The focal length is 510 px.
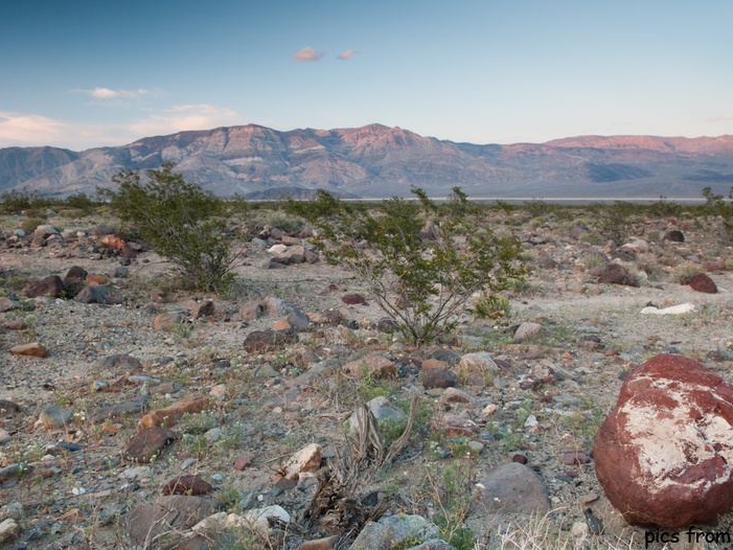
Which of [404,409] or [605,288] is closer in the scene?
[404,409]

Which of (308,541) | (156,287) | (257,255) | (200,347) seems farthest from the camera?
(257,255)

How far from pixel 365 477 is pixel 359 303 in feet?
20.8

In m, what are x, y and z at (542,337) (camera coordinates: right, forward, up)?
(2.51, 7.23, -0.89)

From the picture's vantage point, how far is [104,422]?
459 cm

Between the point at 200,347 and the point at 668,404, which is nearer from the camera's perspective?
the point at 668,404

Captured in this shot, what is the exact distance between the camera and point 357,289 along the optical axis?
10.8 metres

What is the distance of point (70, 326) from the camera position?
749 centimetres

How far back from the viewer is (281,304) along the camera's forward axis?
8.74 meters

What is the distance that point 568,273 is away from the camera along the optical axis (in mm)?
12885

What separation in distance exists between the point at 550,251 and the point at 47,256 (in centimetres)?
1401

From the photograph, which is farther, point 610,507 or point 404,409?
point 404,409

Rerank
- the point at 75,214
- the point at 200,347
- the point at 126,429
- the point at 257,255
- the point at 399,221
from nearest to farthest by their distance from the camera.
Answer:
the point at 126,429, the point at 200,347, the point at 399,221, the point at 257,255, the point at 75,214

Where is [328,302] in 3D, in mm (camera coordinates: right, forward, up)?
(-719, 9797, -532)

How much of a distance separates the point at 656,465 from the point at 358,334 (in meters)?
5.05

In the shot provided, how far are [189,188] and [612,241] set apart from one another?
45.9ft

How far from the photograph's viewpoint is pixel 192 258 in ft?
33.3

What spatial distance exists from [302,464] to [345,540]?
985 millimetres

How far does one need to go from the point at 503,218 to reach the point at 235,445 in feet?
84.9

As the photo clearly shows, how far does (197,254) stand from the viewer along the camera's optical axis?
33.3 ft

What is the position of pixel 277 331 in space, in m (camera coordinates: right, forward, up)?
(-1.25, 7.20, -0.80)

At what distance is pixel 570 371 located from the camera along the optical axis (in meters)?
5.78

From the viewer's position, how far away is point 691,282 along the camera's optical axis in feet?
38.0
